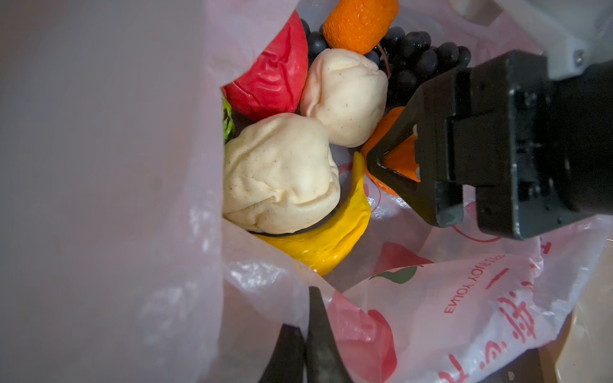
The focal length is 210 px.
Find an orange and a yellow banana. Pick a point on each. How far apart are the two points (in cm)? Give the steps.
Orange: at (356, 26), depth ≈ 14.8 cm
Yellow banana: at (322, 246), depth ≈ 13.4 cm
Offset in the image plane ≈ 14.1 cm
Depth offset = 14.8 − 13.4 = 1.4 cm
Distance = √(offset in the image plane² + depth offset²) = √(14.1² + 1.4²) = 14.2 cm
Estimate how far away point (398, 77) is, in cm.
18.3
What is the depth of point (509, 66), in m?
0.077
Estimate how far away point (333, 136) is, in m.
0.146
